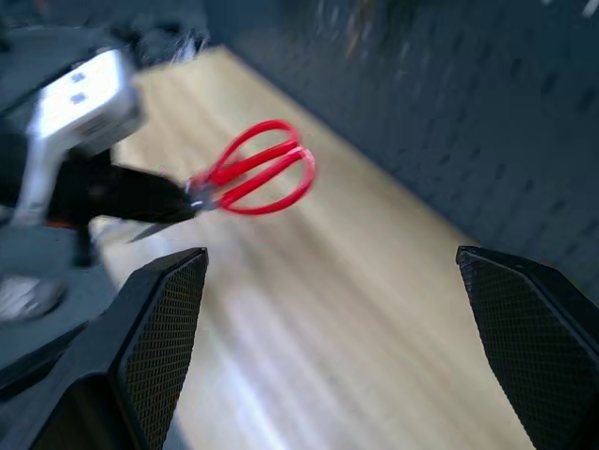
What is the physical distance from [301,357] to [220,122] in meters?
0.347

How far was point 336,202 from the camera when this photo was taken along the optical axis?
0.402 m

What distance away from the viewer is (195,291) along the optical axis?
94 millimetres

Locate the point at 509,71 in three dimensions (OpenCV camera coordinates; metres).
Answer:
(0.148, -0.108, 0.259)

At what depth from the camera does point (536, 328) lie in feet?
0.234

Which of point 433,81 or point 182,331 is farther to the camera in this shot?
point 433,81

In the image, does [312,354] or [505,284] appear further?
[312,354]

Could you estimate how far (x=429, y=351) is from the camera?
0.293m

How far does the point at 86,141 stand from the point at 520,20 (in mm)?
280

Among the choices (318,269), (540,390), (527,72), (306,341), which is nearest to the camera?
(540,390)

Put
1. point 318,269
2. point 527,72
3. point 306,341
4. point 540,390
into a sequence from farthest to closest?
point 318,269
point 306,341
point 527,72
point 540,390

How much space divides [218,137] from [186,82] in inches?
6.79

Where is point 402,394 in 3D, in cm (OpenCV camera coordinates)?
(7.6, 12.5, 27.1)

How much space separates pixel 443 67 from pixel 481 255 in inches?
10.16

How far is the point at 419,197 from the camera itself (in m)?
0.397

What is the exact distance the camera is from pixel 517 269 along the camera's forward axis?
78 millimetres

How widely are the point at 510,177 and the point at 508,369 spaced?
0.260 meters

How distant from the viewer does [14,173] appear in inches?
8.06

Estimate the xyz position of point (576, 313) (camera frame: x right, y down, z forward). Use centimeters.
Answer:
(4.9, 1.6, 6.5)

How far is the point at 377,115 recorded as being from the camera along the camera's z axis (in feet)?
1.293

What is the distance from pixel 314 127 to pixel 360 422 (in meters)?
0.357

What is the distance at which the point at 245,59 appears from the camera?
1.963 feet

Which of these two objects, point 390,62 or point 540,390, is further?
point 390,62
